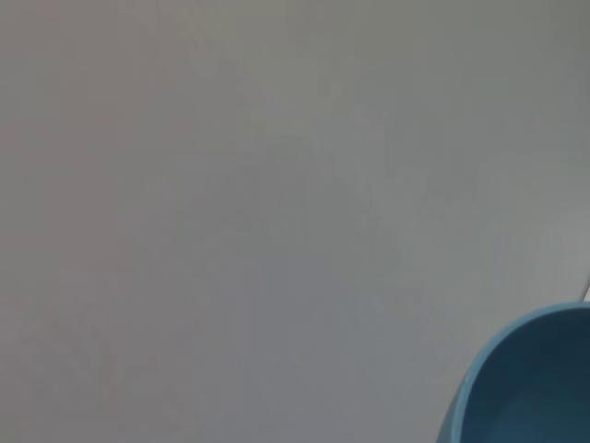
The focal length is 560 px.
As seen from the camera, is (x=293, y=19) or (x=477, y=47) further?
(x=477, y=47)

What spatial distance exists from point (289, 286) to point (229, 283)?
0.036m

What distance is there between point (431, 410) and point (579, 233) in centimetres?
28.5

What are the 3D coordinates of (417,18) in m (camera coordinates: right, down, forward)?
(0.093, -0.149, 0.412)

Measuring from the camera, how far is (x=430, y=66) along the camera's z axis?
1.364ft

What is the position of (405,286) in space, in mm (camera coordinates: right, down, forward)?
(75, 40, 363)

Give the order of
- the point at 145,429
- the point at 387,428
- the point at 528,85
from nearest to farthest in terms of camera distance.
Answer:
the point at 145,429
the point at 387,428
the point at 528,85

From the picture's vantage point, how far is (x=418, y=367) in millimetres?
362

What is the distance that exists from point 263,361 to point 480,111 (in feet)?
0.949

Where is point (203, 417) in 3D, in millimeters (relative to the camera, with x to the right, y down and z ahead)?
(-39, 89, 259)

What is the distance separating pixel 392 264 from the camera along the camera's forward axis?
1.168 feet

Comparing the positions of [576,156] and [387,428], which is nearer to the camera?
[387,428]

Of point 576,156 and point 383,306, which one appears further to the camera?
point 576,156

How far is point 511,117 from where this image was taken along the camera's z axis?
48.8cm

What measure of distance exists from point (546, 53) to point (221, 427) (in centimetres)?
46.8

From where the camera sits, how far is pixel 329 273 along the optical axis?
31.5 centimetres

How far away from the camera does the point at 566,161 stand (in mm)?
549

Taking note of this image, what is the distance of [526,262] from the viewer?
0.477 meters

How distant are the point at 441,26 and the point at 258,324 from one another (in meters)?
0.282

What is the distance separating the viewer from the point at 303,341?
299 mm

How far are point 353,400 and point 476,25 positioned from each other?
1.058ft

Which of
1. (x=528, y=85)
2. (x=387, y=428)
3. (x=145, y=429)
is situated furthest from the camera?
(x=528, y=85)

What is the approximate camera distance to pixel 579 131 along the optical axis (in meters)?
0.573
